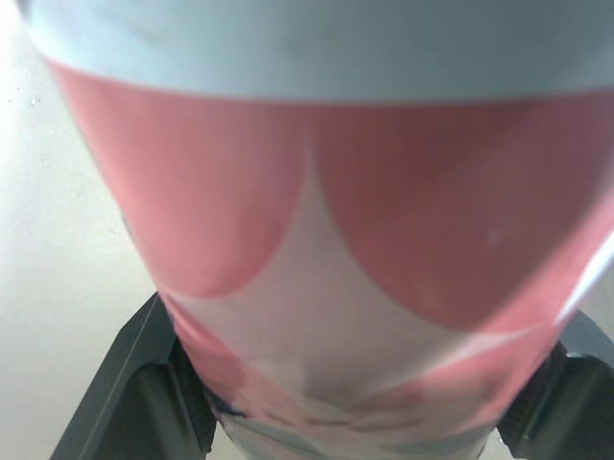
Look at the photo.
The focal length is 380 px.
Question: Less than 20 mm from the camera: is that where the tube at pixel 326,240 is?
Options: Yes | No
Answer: No

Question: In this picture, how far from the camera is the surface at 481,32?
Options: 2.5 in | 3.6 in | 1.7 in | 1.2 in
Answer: 2.5 in

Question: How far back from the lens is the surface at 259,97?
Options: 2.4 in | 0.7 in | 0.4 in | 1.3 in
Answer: 2.4 in

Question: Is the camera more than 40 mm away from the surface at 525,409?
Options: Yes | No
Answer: Yes

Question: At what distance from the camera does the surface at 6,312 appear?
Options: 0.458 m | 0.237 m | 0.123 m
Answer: 0.123 m

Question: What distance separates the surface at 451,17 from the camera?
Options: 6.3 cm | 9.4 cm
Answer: 6.3 cm

